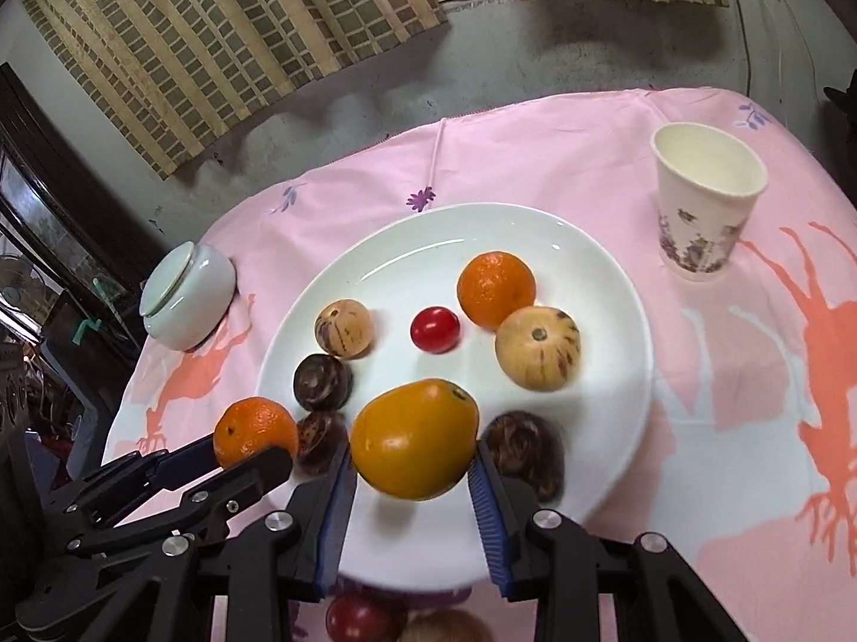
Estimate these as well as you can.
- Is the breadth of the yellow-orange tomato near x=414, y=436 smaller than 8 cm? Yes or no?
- Yes.
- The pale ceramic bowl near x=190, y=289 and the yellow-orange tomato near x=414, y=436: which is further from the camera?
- The pale ceramic bowl.
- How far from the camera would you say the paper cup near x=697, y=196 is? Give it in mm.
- ~128 mm.
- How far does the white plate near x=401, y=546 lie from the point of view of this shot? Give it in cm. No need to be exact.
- ~18 cm.
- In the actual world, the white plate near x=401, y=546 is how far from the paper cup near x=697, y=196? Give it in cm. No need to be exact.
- ~24 cm.
